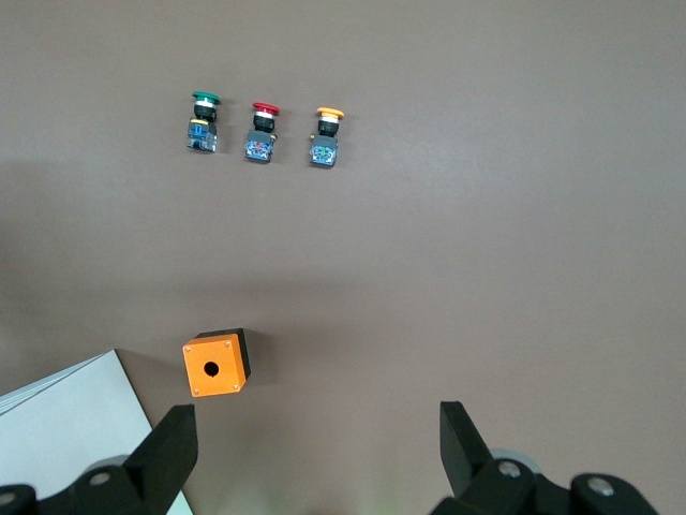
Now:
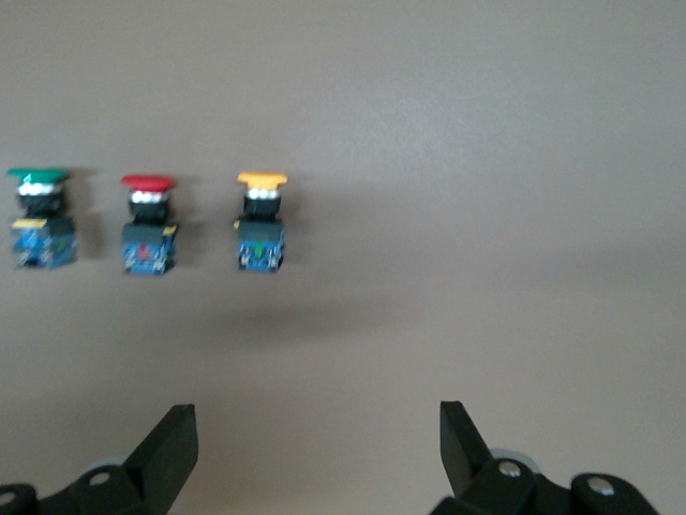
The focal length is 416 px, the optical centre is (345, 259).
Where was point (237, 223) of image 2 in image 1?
[313, 136]
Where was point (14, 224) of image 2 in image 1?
[192, 120]
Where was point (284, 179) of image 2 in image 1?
[342, 114]
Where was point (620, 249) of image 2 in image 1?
[536, 181]
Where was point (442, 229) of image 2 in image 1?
[429, 156]
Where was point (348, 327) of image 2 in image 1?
[368, 212]
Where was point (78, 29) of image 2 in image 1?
[240, 24]
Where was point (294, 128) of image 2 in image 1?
[350, 89]
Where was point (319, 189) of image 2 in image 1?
[361, 125]
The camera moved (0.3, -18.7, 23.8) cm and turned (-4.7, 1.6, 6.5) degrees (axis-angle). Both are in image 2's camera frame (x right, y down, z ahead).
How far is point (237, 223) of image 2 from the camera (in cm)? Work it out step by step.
Same point in image 1: (313, 136)
Lens distortion: small
With the camera's turn undone = (313, 136) rotated by (4.7, -1.6, -6.5) degrees = (284, 103)
Shift in y = 103 − 223 = -120 px
Pixels from centre = 103 − 259 = -156 px
Depth = (focal length × move down − pixels from centre × move ahead) / shift = (416 × (-18.7) − (-156) × 23.8) / (-120) = (-7779.2 − (-3712.8)) / (-120) = -4066.4 / (-120) = 33.9 cm
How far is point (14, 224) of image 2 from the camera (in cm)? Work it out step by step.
Same point in image 1: (192, 120)
Lens distortion: small
With the camera's turn undone = (192, 120) rotated by (4.7, -1.6, -6.5) degrees = (156, 99)
Shift in x = 156 − 14 = 142 px
Pixels from centre = 156 − 345 = -189 px
Depth = (focal length × move right − pixels from centre × move ahead) / shift = (416 × 0.3 − (-189) × 23.8) / 142 = (124.8 − (-4498.2)) / 142 = 4623 / 142 = 32.6 cm
